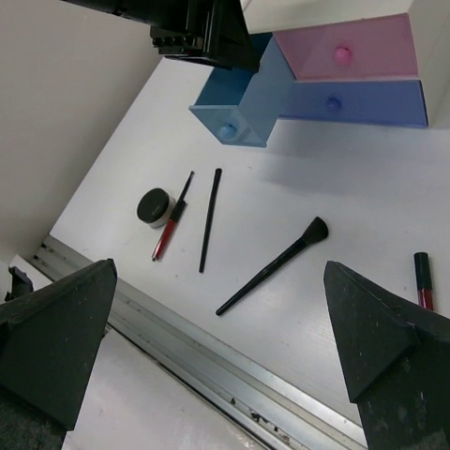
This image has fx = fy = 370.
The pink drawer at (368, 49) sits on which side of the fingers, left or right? right
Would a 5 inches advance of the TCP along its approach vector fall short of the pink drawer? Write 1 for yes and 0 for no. 1
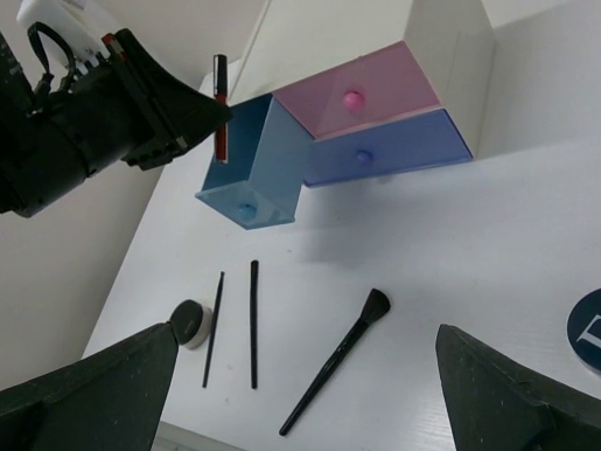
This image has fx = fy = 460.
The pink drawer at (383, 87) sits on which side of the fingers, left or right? right
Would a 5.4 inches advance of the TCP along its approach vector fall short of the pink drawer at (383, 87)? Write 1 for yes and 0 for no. 1
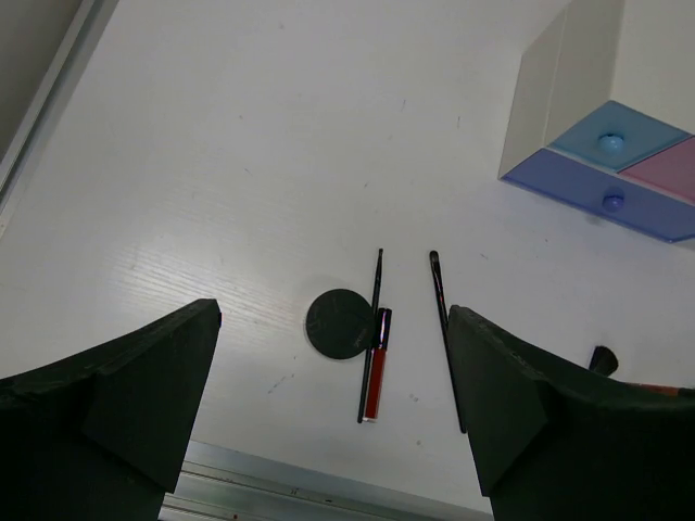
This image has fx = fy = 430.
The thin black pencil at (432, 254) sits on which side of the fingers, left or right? right
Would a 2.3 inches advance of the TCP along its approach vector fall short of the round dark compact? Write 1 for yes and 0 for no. 1
